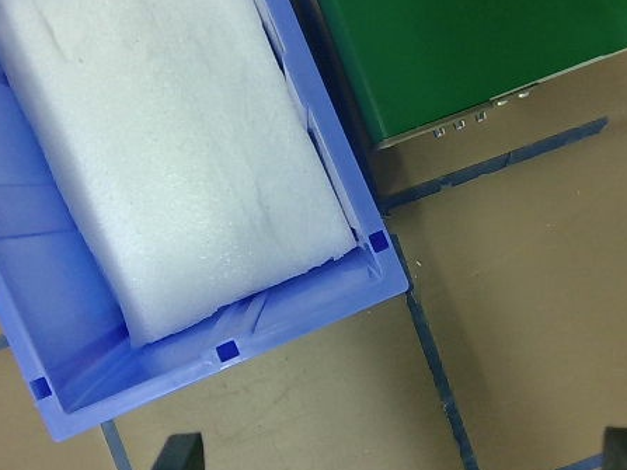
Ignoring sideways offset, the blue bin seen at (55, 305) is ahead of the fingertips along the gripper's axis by 8in.
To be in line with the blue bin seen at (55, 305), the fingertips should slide 7in to the left.
